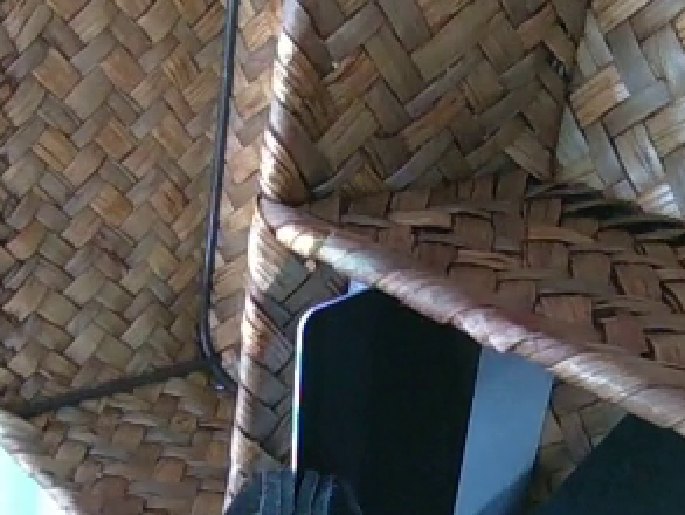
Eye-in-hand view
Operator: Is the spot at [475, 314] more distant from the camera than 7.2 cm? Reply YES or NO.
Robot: YES
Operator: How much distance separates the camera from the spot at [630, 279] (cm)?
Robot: 14.5 cm
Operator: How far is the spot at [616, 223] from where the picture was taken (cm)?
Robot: 17.5 cm
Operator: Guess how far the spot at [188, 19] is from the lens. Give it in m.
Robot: 0.262 m
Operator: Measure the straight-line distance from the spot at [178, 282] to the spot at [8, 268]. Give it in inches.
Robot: 2.3 in
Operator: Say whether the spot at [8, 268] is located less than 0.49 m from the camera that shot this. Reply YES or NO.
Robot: YES
